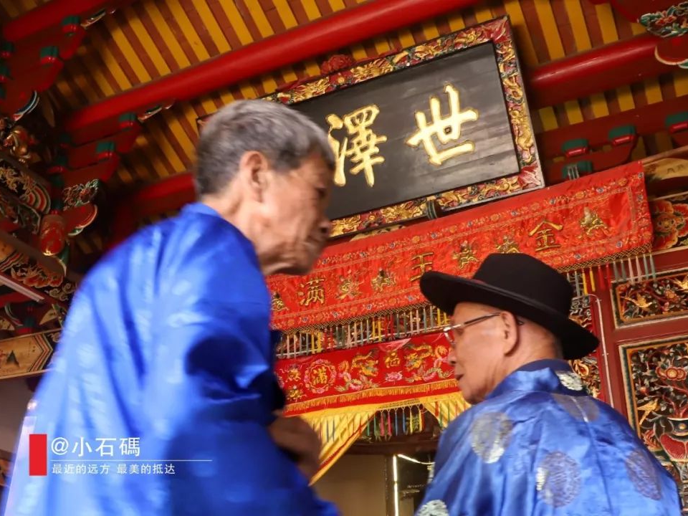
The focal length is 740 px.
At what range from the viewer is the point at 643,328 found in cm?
325

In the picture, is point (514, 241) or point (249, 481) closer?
point (249, 481)

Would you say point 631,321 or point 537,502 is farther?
point 631,321

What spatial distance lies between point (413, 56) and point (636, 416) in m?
1.88

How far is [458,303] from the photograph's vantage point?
1.80 metres

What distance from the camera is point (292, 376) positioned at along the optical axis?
396 centimetres

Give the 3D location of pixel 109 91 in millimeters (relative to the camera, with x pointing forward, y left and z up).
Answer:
(4350, 1364, 969)

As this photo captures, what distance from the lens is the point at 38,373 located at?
4757mm

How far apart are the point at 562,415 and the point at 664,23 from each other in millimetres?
2057

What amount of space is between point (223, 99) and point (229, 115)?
11.1 ft

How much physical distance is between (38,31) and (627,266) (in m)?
3.21

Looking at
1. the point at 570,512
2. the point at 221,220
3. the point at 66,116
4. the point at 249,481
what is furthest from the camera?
the point at 66,116

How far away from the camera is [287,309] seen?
381cm

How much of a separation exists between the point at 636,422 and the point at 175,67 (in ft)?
9.83

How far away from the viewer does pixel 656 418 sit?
3.11 metres

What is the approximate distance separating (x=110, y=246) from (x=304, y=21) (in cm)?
187

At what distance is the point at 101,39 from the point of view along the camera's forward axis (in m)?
4.20

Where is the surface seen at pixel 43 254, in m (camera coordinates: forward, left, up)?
(3.98, 1.60, 0.02)

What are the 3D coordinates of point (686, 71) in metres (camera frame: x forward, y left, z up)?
(3.36, -1.56, 0.85)

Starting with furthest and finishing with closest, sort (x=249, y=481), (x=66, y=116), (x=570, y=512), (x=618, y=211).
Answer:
(x=66, y=116), (x=618, y=211), (x=570, y=512), (x=249, y=481)

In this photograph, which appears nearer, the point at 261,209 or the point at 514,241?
the point at 261,209

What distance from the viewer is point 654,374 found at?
3171mm

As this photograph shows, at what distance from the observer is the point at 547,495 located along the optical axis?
1.25 m
